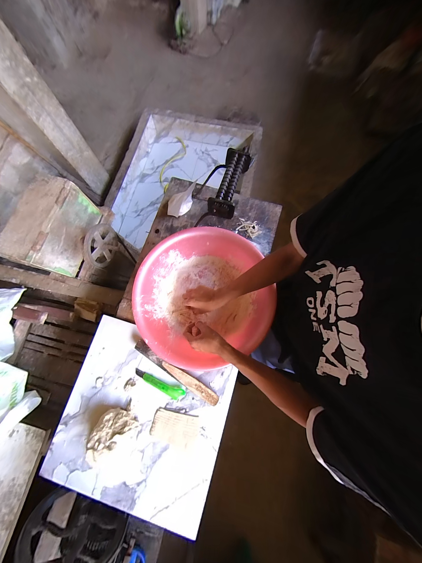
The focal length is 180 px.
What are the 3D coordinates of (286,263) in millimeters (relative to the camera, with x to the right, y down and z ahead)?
(177, -43, 418)

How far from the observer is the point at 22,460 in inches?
28.68

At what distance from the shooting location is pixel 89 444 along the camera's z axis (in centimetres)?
48.3

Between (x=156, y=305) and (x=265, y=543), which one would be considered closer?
(x=156, y=305)

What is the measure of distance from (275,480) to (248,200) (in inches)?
79.99

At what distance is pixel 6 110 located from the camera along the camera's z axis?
3.403 ft

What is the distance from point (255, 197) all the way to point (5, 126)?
1809 millimetres

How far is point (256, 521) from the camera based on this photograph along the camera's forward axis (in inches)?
47.61

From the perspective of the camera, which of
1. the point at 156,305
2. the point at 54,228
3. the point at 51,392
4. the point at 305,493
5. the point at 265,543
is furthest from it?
the point at 305,493

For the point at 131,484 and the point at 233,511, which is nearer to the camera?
the point at 131,484

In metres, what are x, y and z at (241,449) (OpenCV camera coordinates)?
(0.257, 1.405, 1.498)

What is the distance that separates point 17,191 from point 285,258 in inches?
66.09

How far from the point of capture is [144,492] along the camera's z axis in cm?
52.3

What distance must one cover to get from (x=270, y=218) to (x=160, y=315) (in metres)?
0.56

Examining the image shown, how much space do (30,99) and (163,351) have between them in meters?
1.61

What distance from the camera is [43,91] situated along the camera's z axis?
41.26 inches

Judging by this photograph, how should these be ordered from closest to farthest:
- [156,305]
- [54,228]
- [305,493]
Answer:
[156,305] → [54,228] → [305,493]

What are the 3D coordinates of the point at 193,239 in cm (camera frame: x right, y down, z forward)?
(-5.5, -13.8, 58.2)

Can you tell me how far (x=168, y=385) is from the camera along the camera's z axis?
1.864 ft

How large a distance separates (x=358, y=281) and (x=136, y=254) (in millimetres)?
1212

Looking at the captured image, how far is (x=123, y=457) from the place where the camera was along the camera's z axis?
1.693ft

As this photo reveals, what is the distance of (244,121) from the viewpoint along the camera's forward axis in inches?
66.02

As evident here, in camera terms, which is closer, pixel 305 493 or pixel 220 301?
pixel 220 301
